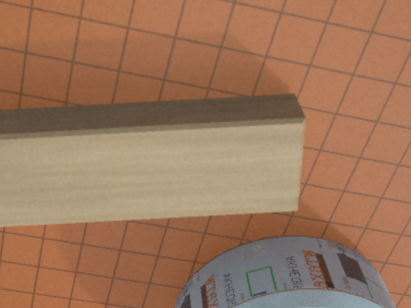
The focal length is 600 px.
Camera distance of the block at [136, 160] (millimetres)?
182 mm.
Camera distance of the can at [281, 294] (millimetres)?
199 mm.
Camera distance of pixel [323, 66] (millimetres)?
191 mm.
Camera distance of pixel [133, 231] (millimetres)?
221 mm.
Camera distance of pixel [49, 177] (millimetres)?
183 mm.
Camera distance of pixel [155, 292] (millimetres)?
239 mm.
